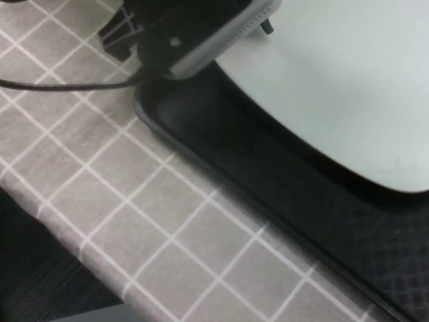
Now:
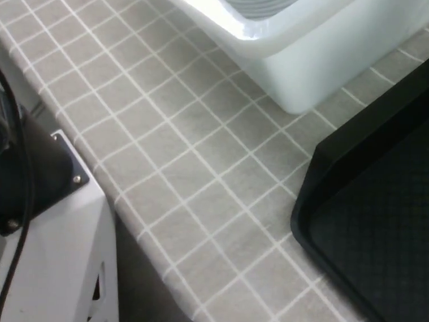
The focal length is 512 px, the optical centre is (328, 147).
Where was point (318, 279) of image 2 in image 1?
[170, 157]
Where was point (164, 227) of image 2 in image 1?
out of view
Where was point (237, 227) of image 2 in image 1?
[76, 118]
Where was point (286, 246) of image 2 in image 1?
[133, 130]
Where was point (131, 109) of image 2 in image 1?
out of view
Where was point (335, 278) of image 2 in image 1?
[186, 152]
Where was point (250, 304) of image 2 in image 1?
[99, 191]
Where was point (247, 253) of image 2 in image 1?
[91, 142]
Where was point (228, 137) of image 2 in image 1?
[56, 29]
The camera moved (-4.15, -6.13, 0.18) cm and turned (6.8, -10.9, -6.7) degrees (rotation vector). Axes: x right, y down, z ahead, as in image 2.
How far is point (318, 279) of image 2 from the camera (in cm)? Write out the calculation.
Same point in image 1: (170, 157)
Lens distortion: small
With the camera's turn undone = (170, 157) rotated by (-6.8, 10.9, 6.7) degrees = (267, 204)
Disparity in y = 204 - 279 = -75 px
Pixels from centre = 204 - 147 = 57 px
Depth = (focal length * move down - pixels from centre * move ahead) / disparity = (512 * (-6.13) - 57 * 0.18) / (-75) = (-3138.56 - 10.26) / (-75) = -3148.82 / (-75) = 42.0 cm
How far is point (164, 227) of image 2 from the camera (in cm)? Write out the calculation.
Same point in image 1: out of view, so can't triangulate
Estimated depth: about 46.9 cm
